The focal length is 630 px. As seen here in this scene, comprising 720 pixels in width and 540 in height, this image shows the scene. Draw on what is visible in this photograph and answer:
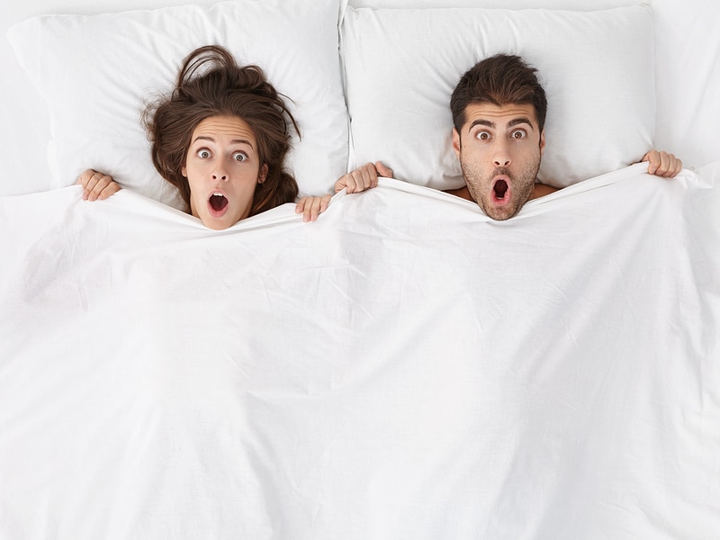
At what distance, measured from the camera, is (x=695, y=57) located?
2353 mm

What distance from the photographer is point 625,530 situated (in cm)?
192

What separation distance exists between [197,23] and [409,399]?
1495 mm

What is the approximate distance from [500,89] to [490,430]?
1104 mm

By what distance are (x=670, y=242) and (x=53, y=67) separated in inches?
86.4

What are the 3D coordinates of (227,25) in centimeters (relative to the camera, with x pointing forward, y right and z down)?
(221, -47, -86)

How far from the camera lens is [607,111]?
88.8 inches

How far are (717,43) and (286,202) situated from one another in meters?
1.69

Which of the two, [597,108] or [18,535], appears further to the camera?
[597,108]

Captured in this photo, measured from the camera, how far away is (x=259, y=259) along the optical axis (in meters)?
2.08

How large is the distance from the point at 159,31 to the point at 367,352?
134 cm

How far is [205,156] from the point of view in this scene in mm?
2127

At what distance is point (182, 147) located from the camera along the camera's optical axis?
2.18 m

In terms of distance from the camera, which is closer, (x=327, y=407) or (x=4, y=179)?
(x=327, y=407)

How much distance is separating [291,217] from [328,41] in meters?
0.66

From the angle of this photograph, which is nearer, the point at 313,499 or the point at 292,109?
the point at 313,499

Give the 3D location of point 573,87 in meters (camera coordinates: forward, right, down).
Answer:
(2.25, 0.77, -0.65)

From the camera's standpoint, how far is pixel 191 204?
89.5 inches

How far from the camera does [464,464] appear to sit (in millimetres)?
1817

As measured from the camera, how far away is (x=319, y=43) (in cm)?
223

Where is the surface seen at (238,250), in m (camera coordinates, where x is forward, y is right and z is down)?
(2.09, -0.41, -0.06)
